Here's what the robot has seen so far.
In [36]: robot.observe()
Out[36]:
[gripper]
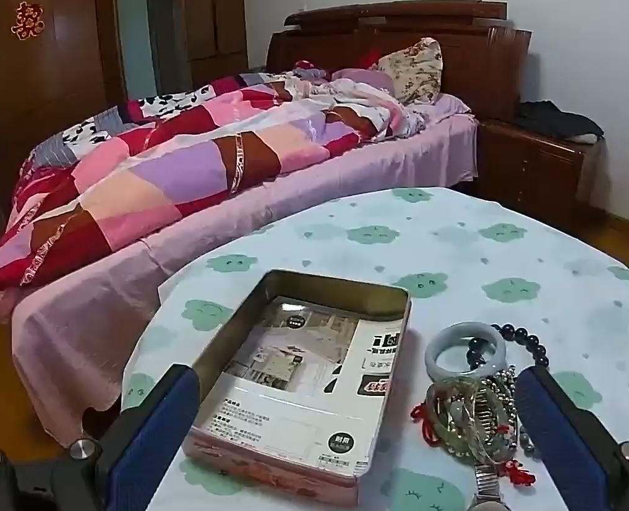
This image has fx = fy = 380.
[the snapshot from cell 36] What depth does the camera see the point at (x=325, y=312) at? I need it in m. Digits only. 0.39
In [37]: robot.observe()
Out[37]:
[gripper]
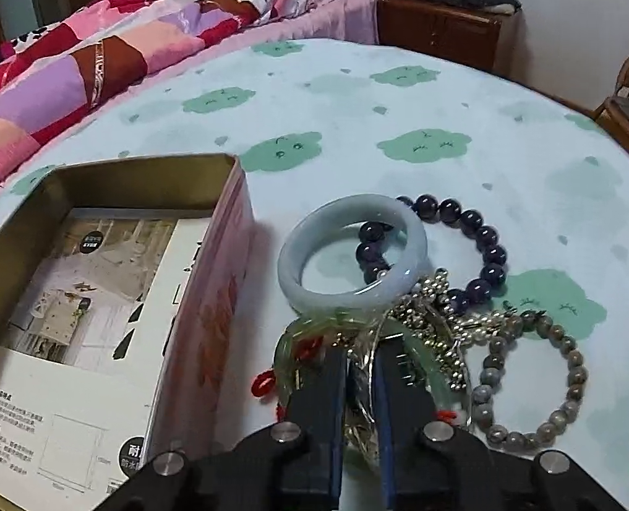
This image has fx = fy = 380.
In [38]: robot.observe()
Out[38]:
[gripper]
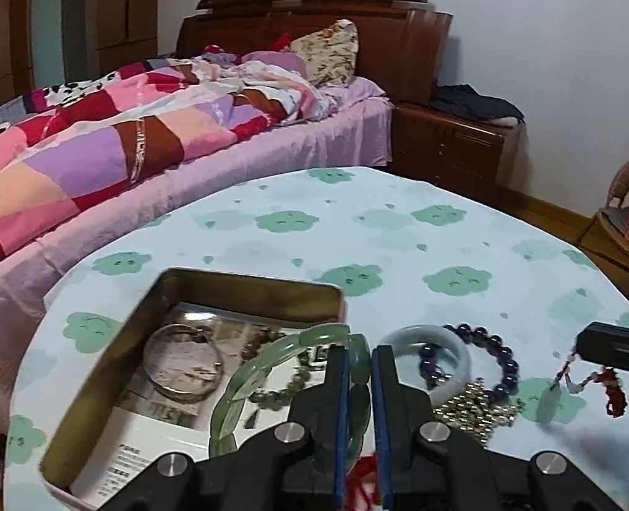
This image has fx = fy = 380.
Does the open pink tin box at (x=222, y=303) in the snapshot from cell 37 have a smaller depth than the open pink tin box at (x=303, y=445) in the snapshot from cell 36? Yes.
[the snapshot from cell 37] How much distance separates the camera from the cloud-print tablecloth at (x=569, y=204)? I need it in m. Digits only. 0.21
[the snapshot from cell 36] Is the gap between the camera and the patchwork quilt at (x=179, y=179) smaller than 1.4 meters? Yes.
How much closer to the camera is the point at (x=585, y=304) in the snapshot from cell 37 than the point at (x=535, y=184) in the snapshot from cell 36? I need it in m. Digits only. 1.30
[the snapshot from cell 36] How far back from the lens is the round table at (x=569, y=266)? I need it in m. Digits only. 0.40
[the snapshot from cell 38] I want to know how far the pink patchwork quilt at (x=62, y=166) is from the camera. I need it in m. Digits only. 0.73
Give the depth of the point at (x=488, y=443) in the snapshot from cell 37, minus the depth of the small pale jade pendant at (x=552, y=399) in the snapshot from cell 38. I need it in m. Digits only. -0.10
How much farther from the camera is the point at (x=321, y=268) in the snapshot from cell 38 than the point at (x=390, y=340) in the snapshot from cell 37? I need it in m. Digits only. 0.24
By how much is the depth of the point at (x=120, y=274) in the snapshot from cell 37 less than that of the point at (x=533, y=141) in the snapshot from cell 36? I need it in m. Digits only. 1.19
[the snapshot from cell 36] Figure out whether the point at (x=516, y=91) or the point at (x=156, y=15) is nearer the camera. point at (x=516, y=91)
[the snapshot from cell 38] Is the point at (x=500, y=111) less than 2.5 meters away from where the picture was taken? Yes.
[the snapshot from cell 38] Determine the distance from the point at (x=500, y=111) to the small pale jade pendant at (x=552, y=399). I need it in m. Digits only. 1.59
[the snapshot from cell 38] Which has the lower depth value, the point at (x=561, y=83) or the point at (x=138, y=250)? point at (x=138, y=250)
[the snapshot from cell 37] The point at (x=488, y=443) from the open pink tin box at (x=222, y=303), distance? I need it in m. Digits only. 0.12
